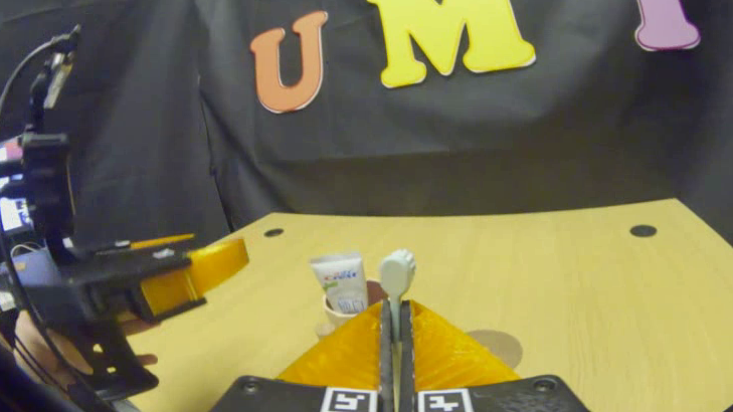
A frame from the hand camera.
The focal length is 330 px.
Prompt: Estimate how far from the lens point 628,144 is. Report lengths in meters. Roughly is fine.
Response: 0.49 meters.

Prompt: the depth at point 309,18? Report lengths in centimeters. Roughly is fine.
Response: The camera is 79 centimeters from point 309,18.

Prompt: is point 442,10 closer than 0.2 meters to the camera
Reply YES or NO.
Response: NO.

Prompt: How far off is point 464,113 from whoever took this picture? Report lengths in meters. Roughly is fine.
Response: Roughly 0.64 meters from the viewpoint.

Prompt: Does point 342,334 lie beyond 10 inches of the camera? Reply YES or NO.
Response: NO.

